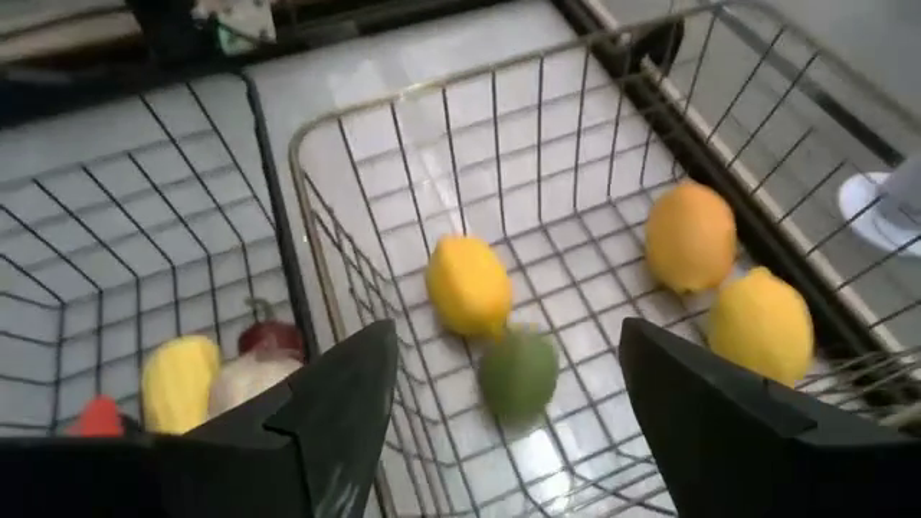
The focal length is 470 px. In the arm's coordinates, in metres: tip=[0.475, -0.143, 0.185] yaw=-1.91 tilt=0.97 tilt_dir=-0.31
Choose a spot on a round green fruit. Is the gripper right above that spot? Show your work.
Round green fruit: pixel (520, 366)
Spot straight below the gripper: (494, 483)
Offset right in the image ≈ 0.015 m
Offset up in the image ≈ 0.051 m
Image right, in the arm's axes = (cos(yaw), sin(yaw)) = (cos(-1.91), sin(-1.91)) = (-0.333, -0.943)
Image up, in the arm's axes = (-sin(yaw), cos(yaw)) = (0.943, -0.333)
Move = offset right * image right + offset up * image up = 0.015 * (-0.333, -0.943) + 0.051 * (0.943, -0.333) = (0.043, -0.031) m
Target = tip + move = (0.475, -0.143) + (0.043, -0.031) = (0.518, -0.174) m
Distance to move = sqrt(0.043^2 + (-0.031)^2) = 0.053 m
Lined up (within 0.02 m)? 0.053 >= 0.02, so no
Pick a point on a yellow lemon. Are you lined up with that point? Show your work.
Yellow lemon: pixel (759, 325)
Spot straight below the gripper: (494, 483)
Offset right in the image ≈ 0.144 m
Offset up in the image ≈ 0.069 m
Image right, in the arm's axes = (cos(yaw), sin(yaw)) = (cos(-1.91), sin(-1.91)) = (-0.333, -0.943)
Image up, in the arm's axes = (-sin(yaw), cos(yaw)) = (0.943, -0.333)
Move = offset right * image right + offset up * image up = 0.144 * (-0.333, -0.943) + 0.069 * (0.943, -0.333) = (0.017, -0.159) m
Target = tip + move = (0.475, -0.143) + (0.017, -0.159) = (0.492, -0.302) m
Distance to move = sqrt(0.017^2 + (-0.159)^2) = 0.160 m
Lined up (within 0.02 m)? 0.160 >= 0.02, so no
